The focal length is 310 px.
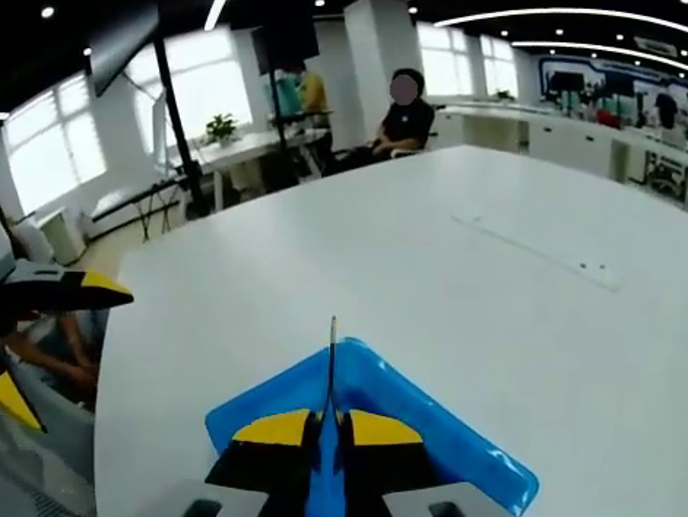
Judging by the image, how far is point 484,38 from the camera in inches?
175.46

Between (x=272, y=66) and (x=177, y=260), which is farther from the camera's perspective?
(x=272, y=66)

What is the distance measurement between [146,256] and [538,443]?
69.0 cm

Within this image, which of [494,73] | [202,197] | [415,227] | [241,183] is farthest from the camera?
[494,73]

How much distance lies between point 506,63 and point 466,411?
7.16 m

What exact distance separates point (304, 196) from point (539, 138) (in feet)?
7.37

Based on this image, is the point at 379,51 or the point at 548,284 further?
the point at 379,51

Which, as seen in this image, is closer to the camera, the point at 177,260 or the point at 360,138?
the point at 177,260

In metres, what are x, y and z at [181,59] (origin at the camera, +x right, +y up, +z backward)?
(-2.021, 2.570, -2.930)

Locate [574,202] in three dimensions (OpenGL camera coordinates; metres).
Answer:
(0.485, 0.117, -0.506)

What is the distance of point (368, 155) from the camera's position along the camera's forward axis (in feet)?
7.12

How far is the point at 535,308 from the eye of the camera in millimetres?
281

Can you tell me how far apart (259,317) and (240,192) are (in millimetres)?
2627

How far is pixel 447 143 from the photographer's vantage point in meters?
2.80

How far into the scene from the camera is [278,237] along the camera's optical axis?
1.722 ft

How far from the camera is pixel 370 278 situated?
1.237 feet

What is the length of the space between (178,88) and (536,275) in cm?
419.7

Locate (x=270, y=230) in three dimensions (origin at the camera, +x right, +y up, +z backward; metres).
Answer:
(-0.134, 0.052, -0.555)

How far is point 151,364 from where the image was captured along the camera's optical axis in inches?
10.98

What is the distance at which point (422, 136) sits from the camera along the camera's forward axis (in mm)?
1886

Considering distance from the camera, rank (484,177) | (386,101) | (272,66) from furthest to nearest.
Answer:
(386,101) > (272,66) > (484,177)

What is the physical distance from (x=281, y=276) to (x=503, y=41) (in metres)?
7.20

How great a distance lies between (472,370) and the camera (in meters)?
0.23
